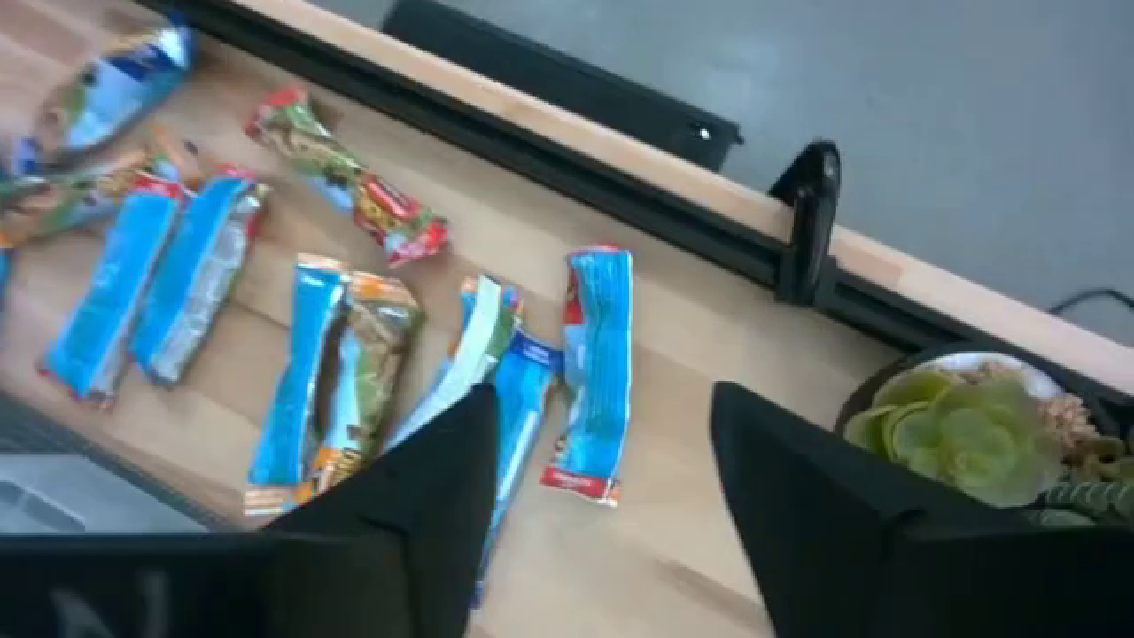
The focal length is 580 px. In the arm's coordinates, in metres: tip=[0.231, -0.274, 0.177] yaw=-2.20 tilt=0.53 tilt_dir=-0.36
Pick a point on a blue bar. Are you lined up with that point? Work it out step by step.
Blue bar: at (598, 364)
Where the gripper would land: (640, 407)
Offset right in the picture ≈ -0.019 m
Offset up in the picture ≈ 0.021 m
Picture right, in the arm's axes = (cos(yaw), sin(yaw)) = (cos(-2.20), sin(-2.20)) = (-0.589, -0.808)
Picture up, in the arm's axes = (-sin(yaw), cos(yaw)) = (0.808, -0.589)
Move = offset right × picture right + offset up × picture up = -0.019 × (-0.589, -0.808) + 0.021 × (0.808, -0.589) = (0.028, 0.003) m
New position = tip + move = (0.231, -0.274) + (0.028, 0.003) = (0.259, -0.271) m
Length of the move = √(0.028² + 0.003²) = 0.028 m
Lined up (within 0.02 m)? 0.028 ≥ 0.02, so no
